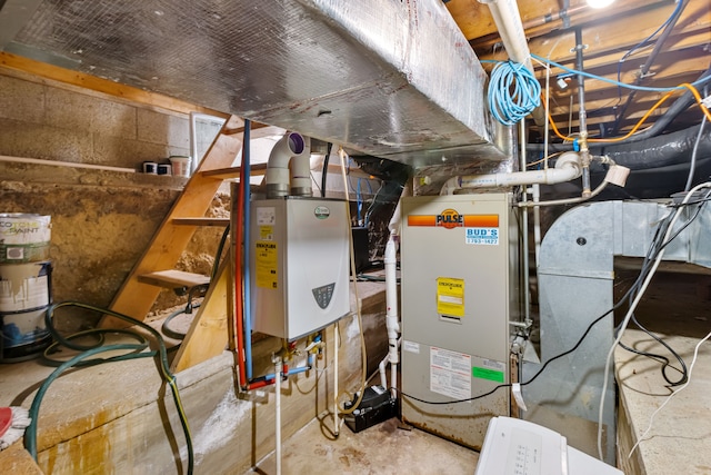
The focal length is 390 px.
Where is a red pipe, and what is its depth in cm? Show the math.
Pixel: (239, 278)
Edges: (241, 385), (248, 122)
Size in pixels = sqrt((248 - 241)^2 + (385 - 122)^2) = 263 px
True size: about 107.4 cm
Distance = focal length * true size / size in pixels = 390 * 107.4 / 263 = 159.3 cm
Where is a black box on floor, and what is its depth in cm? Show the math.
Pixel: (371, 408)
Edges: (346, 424), (391, 396)
Size in pixels = sqrt((391 - 346)^2 + (424 - 396)^2) = 53 px
True size: about 29.3 cm
Distance = focal length * true size / size in pixels = 390 * 29.3 / 53 = 215.6 cm
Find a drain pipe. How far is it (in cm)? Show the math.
Pixel: (392, 302)
Edges: (392, 395), (399, 201)
Size in pixels = sqrt((399 - 392)^2 + (395 - 201)^2) = 194 px
True size: about 106.9 cm
Distance = focal length * true size / size in pixels = 390 * 106.9 / 194 = 214.9 cm
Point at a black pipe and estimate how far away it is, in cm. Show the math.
Pixel: (326, 168)
Edges: (321, 197), (329, 142)
Size in pixels = sqrt((329 - 321)^2 + (197 - 142)^2) = 56 px
True size: about 27.4 cm
Distance = focal length * true size / size in pixels = 390 * 27.4 / 56 = 190.8 cm
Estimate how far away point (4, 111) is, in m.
1.68
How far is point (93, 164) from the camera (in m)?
1.93
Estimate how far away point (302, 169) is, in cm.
171.8
